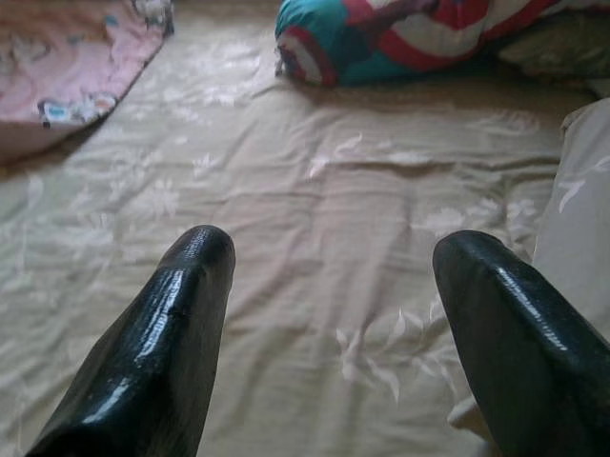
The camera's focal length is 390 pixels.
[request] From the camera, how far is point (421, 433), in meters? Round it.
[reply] 0.35 m.
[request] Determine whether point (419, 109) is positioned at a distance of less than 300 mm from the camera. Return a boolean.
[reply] False
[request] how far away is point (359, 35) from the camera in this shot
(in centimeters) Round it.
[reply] 74 cm.
